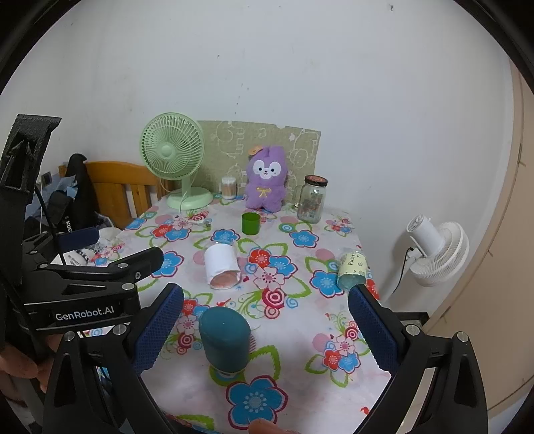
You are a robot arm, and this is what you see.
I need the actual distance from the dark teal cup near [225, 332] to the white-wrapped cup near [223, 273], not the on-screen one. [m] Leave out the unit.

0.167

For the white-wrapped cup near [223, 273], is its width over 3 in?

no

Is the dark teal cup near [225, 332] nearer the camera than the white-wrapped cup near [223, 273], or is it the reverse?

dark teal cup

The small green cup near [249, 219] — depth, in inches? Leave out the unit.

22.8

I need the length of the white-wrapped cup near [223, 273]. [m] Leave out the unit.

0.091

